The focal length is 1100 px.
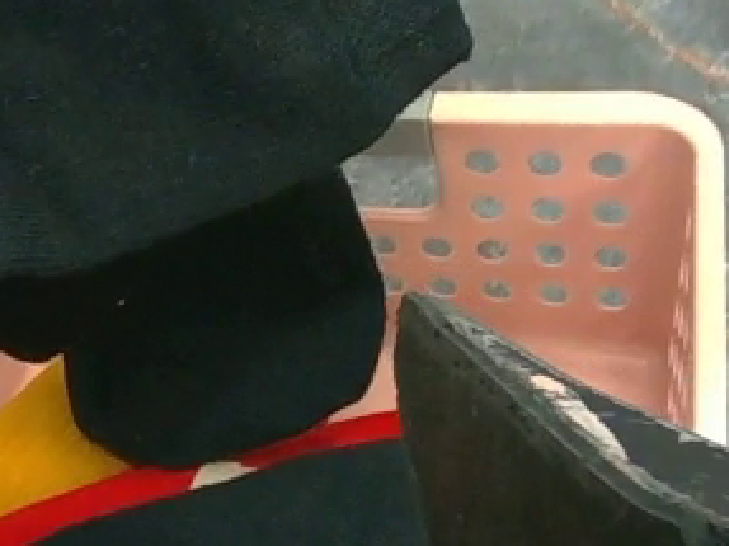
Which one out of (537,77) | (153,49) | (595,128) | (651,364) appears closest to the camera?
(153,49)

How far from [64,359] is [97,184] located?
0.12m

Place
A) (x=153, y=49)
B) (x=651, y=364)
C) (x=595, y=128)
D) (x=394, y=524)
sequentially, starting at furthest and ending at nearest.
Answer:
1. (x=651, y=364)
2. (x=595, y=128)
3. (x=394, y=524)
4. (x=153, y=49)

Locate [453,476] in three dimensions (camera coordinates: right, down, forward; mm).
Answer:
(9, 23, 130)

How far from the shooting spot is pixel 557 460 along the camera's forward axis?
0.338ft

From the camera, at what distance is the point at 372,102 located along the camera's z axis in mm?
158

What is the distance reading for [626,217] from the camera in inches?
11.55

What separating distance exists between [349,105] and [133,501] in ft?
0.41

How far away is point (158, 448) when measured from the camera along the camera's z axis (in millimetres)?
253

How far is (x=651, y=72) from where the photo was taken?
0.41 meters

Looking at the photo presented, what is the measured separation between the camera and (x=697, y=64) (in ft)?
1.33

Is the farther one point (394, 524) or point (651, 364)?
point (651, 364)

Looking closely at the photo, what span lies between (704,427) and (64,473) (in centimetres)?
14.1

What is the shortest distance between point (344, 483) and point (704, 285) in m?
0.08

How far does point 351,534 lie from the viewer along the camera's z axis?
8.77 inches

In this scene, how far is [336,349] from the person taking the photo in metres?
0.26

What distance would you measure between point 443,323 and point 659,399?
19.5 centimetres

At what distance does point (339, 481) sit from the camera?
23.5cm

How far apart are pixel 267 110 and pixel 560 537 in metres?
0.08

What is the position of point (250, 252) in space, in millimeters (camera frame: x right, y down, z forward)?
(-25, -4, 237)

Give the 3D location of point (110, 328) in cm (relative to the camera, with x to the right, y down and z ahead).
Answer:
(-5.8, 1.3, 24.8)

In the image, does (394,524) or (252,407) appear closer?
(394,524)

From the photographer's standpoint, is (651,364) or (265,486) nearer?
(265,486)
